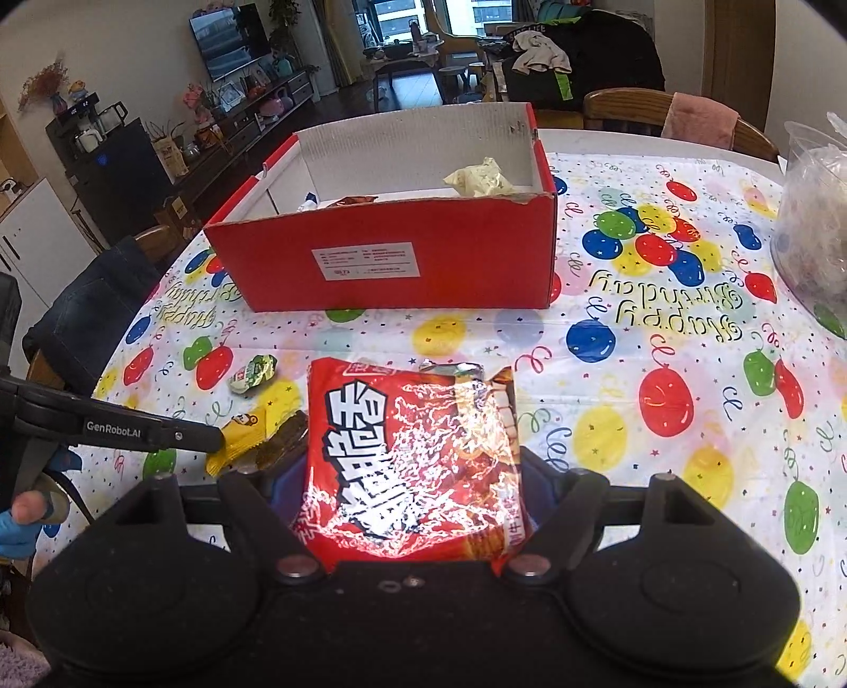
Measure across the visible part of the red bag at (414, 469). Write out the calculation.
Actual size ≈ 7.1 cm
Edge pixels: (307, 460), (519, 479)
Apparent size = √((519 − 307)² + (479 − 460)²) = 213 px
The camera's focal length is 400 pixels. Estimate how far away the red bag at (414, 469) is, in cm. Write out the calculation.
Depth = focal length × actual size ÷ apparent size = 400 × 7.1 ÷ 213 = 13.3 cm
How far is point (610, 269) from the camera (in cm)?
32.0
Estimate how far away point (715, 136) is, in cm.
53.4
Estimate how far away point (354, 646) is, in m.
0.040
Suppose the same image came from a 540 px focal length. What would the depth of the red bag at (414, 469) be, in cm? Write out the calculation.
Depth = focal length × actual size ÷ apparent size = 540 × 7.1 ÷ 213 = 18.0 cm
